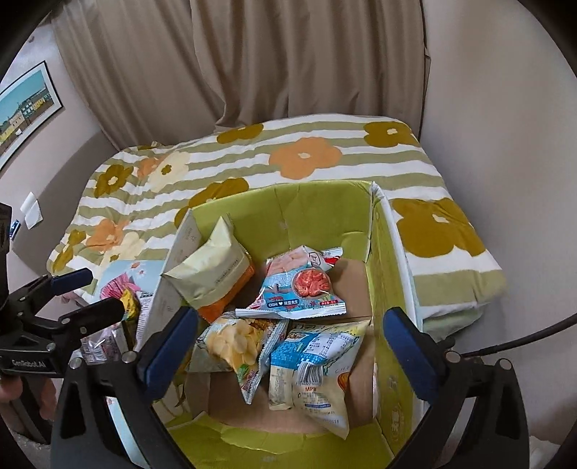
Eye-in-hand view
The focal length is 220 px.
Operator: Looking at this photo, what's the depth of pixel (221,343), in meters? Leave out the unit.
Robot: 0.208
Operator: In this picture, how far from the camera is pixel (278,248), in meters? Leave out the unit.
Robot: 0.315
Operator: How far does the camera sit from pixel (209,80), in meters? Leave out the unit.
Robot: 0.851
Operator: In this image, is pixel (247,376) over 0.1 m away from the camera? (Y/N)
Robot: Y
